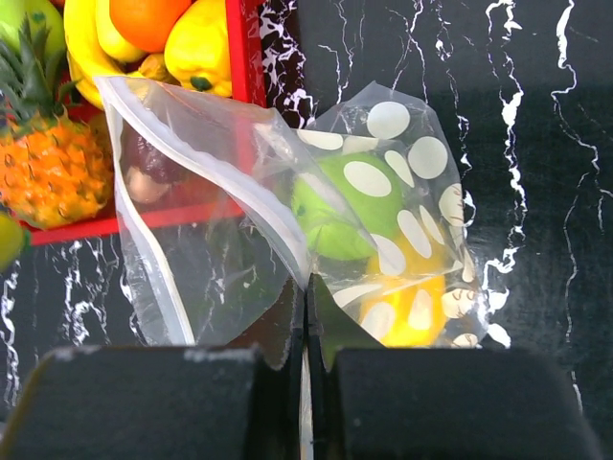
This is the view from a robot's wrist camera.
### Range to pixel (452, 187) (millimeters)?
318 millimeters.

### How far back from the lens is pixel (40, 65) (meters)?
0.348 meters.

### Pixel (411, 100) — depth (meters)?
0.333 meters.

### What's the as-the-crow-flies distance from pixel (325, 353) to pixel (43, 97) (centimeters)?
40.1 centimeters.

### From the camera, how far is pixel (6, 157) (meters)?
0.321 meters.

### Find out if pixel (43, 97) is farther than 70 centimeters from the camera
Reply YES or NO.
NO.

